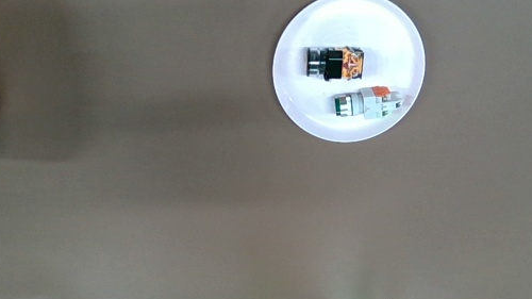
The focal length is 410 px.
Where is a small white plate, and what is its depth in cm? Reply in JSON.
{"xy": [350, 18], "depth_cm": 48.5}
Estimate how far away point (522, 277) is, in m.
0.667
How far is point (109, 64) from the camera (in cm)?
51.6
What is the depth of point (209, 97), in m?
0.535
